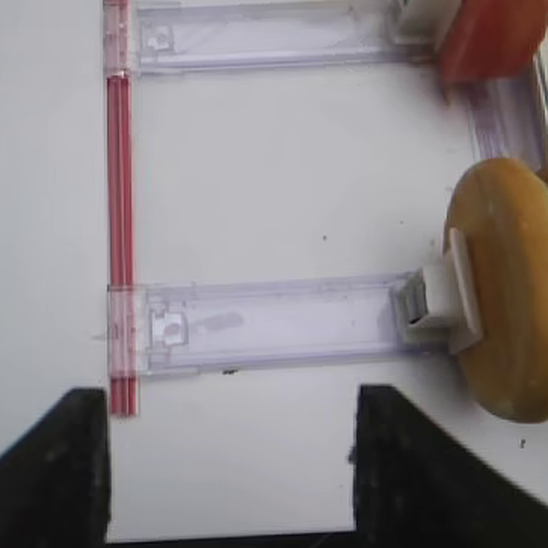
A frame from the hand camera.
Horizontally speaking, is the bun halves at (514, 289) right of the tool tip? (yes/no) Yes.
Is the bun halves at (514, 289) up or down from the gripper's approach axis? Down.
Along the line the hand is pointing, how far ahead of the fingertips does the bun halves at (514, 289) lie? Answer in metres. 0.110 metres.
